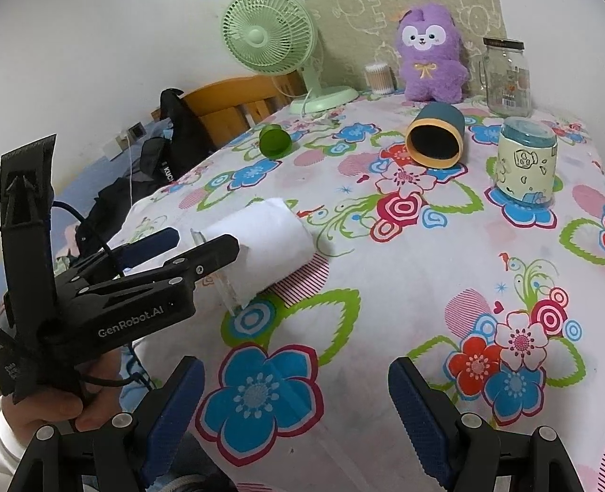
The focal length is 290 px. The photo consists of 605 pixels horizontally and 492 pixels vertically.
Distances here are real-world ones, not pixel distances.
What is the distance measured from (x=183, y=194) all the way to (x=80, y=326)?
1.405ft

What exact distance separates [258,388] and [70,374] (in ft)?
0.398

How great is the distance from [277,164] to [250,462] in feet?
1.303

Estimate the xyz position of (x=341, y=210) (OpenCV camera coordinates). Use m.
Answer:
(0.040, -0.037, 0.296)

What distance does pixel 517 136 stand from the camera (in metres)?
0.192

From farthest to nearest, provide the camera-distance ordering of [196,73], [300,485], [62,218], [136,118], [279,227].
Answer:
[136,118] → [62,218] → [196,73] → [279,227] → [300,485]

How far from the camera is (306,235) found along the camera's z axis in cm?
22.7

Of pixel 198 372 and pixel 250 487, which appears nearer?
pixel 198 372

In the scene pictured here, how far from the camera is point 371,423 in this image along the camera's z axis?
13.8 centimetres

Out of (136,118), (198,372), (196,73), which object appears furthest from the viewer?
(136,118)

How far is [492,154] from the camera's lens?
30.0cm

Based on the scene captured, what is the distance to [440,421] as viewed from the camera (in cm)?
6.7

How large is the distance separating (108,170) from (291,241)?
146.7cm

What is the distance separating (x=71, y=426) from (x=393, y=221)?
304mm

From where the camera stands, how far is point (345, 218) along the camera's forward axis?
0.934 feet

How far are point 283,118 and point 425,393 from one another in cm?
67.3

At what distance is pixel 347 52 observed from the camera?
2.027ft

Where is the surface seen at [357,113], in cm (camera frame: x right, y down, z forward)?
(10.7, -26.2, 52.4)

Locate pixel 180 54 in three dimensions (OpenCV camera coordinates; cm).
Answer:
(-48.0, -80.3, 92.5)

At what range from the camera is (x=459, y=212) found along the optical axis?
241mm

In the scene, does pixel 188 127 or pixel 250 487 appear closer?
pixel 250 487

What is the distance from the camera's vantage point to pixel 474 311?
0.167m

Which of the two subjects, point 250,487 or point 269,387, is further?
point 269,387
